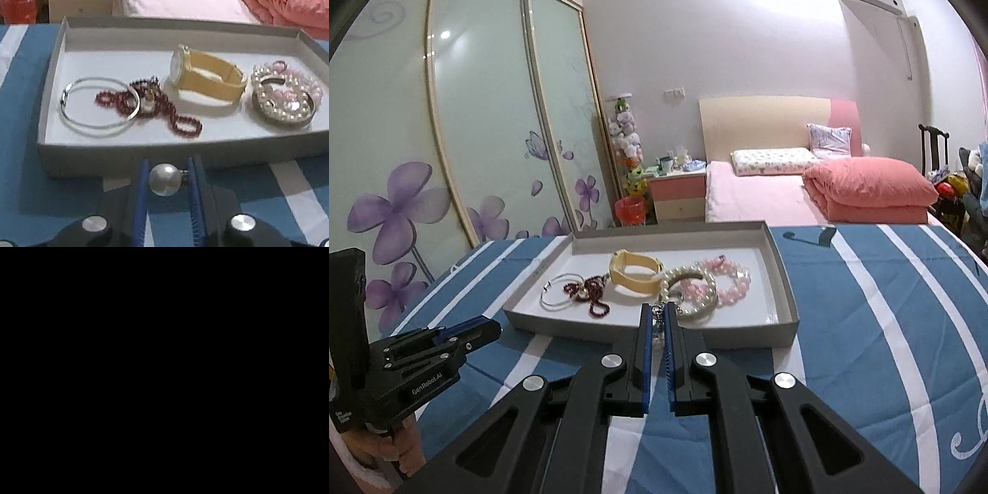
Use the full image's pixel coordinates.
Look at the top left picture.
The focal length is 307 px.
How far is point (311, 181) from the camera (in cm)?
22.7
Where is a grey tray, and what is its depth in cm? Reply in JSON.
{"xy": [220, 157], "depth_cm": 21.5}
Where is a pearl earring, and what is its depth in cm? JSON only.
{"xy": [165, 180], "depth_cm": 11.9}
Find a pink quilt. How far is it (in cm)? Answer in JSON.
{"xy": [314, 5], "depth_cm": 115.6}
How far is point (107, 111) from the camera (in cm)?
26.5
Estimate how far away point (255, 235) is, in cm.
7.0
